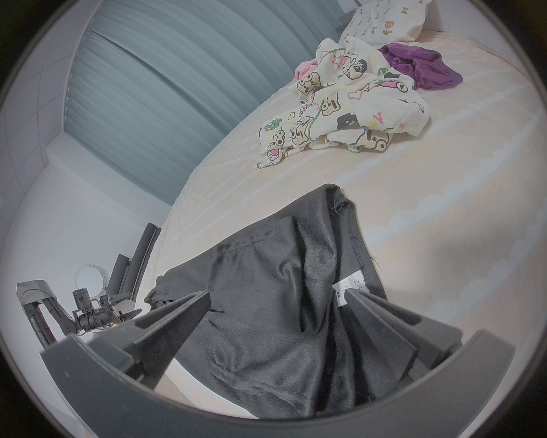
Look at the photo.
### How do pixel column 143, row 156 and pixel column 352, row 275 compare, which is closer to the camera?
pixel column 352, row 275

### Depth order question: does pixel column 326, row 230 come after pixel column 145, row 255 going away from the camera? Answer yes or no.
no

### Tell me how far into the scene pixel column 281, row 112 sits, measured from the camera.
45.2 centimeters

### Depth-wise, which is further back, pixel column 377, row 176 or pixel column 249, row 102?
pixel column 249, row 102

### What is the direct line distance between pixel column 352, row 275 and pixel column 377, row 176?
10.3 centimeters

